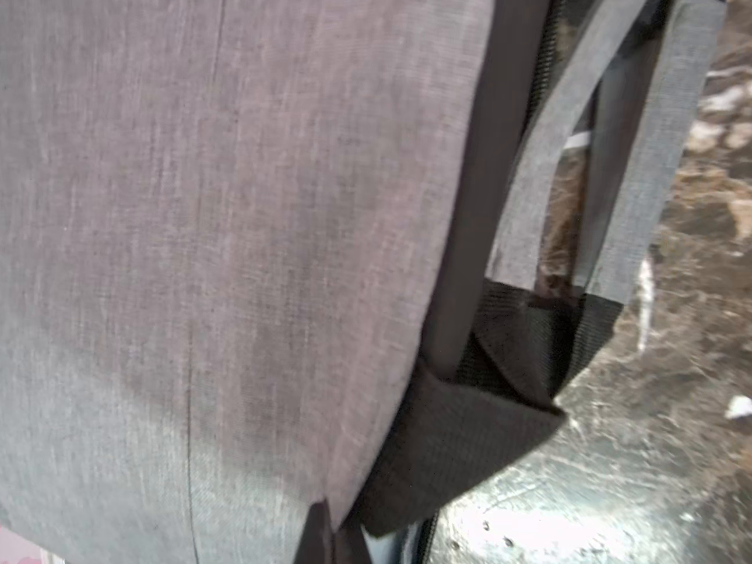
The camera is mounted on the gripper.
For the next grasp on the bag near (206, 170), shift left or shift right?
left
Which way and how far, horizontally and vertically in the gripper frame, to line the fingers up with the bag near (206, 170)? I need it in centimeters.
left by 3.4, up by 6.9
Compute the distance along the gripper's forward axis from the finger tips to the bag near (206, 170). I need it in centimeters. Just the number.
4.7
